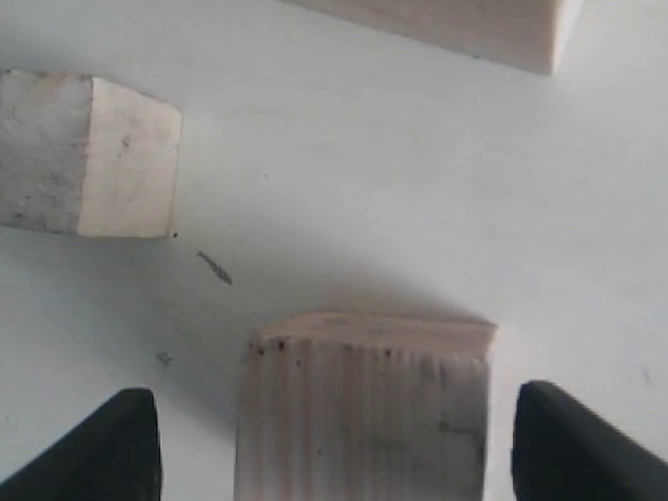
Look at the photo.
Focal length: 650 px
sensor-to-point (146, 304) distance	19.9 cm
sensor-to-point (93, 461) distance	9.1 cm
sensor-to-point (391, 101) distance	17.5 cm
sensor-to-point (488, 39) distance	14.8 cm
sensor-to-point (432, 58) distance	17.2 cm
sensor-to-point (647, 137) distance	15.6 cm
